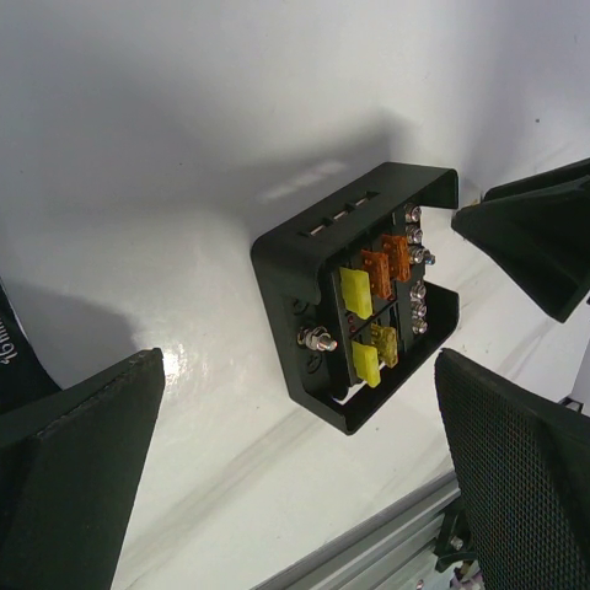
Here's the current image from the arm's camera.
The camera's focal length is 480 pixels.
Looking at the image, how far left or right of the fingertips is the fuse box at (354, 309)? Measure in m. Tell me briefly.
Answer:
Should be 0.027 m to the right.
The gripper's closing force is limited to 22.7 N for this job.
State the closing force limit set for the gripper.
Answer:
22.7 N
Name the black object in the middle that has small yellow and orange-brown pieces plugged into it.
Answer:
a fuse box
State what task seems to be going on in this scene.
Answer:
handling or working on a fuse box
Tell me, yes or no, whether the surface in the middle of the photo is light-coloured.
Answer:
Yes, the surface is light-coloured.
